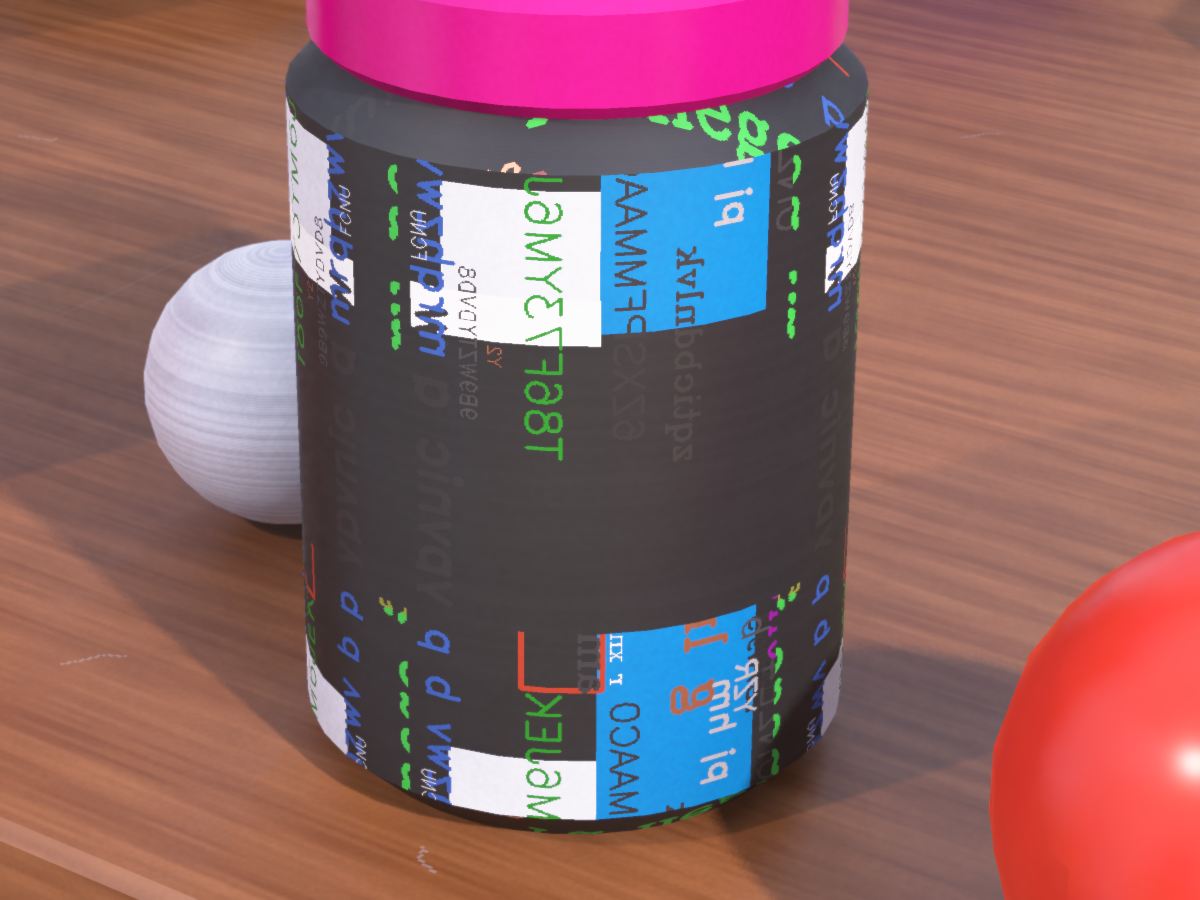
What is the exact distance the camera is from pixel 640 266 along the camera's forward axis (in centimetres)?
36.3

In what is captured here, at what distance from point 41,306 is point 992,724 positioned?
0.209 m

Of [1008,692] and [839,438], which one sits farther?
[1008,692]

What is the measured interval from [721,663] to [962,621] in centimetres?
7.4

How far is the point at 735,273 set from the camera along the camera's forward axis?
368 mm

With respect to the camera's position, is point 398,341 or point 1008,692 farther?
point 1008,692

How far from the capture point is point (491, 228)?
1.185 ft

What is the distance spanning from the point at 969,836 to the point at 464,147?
0.371 feet

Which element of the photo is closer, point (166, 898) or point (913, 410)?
point (166, 898)

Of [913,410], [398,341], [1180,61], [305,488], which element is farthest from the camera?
[1180,61]

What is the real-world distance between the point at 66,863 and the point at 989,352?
20.8 cm

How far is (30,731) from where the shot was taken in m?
0.424

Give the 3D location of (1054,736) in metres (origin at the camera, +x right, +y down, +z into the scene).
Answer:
(0.049, 0.031, 0.337)

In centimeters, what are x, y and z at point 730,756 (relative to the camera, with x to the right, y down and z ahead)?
(1.6, 3.9, 39.7)

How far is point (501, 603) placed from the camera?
38.2 centimetres

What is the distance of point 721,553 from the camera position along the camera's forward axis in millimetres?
383

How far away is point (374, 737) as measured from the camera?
1.316 feet

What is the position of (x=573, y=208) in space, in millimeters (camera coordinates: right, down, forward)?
(-3, -28, 359)

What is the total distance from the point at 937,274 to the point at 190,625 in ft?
0.592

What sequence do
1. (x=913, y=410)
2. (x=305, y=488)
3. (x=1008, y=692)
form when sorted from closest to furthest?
(x=305, y=488)
(x=1008, y=692)
(x=913, y=410)

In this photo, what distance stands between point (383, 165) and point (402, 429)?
0.109ft

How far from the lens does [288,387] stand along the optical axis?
455mm

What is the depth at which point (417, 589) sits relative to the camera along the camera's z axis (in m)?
0.386
